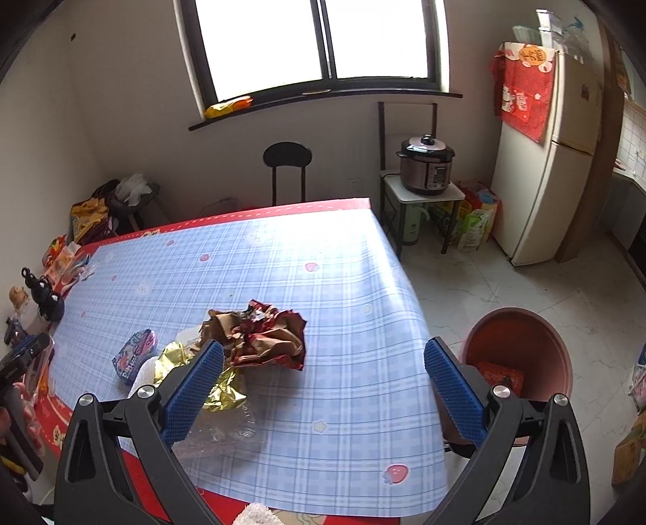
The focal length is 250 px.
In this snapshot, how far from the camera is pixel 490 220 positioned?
1303 mm

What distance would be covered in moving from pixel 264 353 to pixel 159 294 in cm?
35.7

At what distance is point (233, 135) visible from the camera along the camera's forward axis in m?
1.163

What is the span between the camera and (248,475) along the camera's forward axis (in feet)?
0.747

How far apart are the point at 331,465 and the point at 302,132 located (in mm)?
1392

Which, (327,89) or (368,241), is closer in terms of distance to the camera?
(368,241)

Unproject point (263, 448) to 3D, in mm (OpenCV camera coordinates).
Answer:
(-77, 235, 257)

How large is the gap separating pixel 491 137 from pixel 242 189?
1.685 metres

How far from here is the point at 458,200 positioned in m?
1.121

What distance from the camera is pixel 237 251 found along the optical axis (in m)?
0.542

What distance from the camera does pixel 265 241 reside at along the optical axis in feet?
1.809

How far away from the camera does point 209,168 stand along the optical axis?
1.275 m

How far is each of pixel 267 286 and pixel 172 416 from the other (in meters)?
0.399

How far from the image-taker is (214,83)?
1.020 metres

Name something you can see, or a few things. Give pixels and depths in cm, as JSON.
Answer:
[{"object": "gold foil", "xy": [171, 359], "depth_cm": 28.4}, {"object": "red bin", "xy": [521, 347], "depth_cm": 36.9}, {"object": "blue wrapper", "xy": [135, 355], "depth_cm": 34.6}]

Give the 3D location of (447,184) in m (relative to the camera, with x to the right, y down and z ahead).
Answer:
(0.645, -0.428, 1.103)

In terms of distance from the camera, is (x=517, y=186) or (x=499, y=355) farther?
(x=517, y=186)

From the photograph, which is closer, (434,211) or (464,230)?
(464,230)
